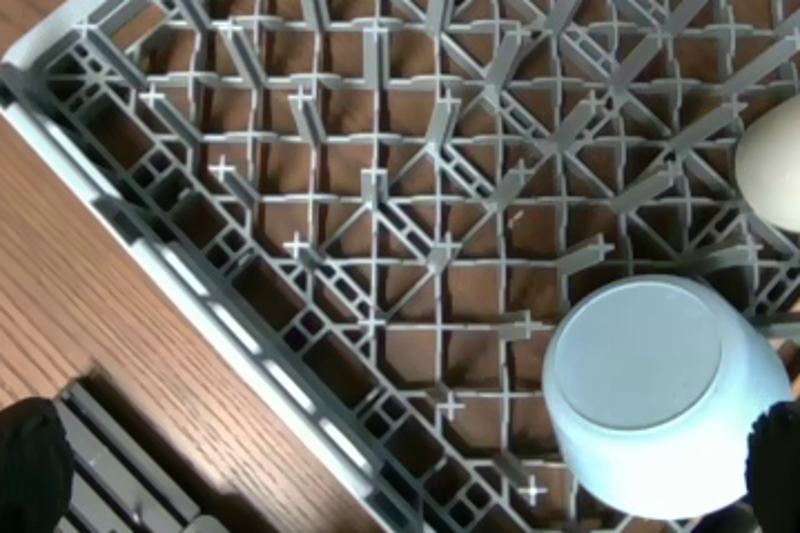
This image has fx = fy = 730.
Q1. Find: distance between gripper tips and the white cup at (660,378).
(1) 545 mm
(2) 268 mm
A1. (2) 268 mm

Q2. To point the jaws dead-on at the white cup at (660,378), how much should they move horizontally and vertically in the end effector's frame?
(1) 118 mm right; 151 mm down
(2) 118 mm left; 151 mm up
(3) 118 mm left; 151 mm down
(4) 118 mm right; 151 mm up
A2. (1) 118 mm right; 151 mm down

